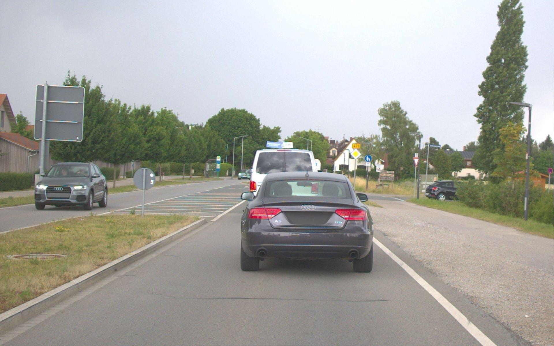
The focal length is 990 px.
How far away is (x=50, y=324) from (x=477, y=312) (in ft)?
14.2

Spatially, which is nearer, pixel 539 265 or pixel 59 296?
pixel 59 296

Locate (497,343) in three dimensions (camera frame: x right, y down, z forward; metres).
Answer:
(1.94, 1.51, 8.62)

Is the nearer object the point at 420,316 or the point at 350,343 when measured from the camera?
the point at 350,343

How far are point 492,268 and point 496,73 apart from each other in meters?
55.7

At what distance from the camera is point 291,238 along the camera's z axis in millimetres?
12531

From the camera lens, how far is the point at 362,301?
11.1m

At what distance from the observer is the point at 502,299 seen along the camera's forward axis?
12193 millimetres

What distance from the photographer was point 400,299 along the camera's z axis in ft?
37.0

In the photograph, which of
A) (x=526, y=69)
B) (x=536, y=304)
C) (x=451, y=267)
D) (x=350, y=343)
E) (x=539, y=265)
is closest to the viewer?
(x=350, y=343)

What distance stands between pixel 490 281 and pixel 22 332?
24.7ft

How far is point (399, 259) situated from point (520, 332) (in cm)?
640

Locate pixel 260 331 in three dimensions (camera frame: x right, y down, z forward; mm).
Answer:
(-135, 1465, 8978)

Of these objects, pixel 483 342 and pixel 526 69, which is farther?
pixel 526 69

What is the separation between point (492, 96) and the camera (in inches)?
2804

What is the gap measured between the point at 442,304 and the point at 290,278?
8.99 ft

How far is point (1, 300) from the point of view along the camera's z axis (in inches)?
394

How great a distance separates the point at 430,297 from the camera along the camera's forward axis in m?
11.5

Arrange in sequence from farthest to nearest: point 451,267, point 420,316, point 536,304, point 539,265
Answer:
point 539,265, point 451,267, point 536,304, point 420,316

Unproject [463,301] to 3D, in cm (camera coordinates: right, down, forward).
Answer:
(212, 147, 1111)

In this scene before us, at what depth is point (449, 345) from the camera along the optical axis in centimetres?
846

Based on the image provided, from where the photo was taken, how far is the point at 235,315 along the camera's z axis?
9776 millimetres

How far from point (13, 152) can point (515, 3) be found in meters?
39.2
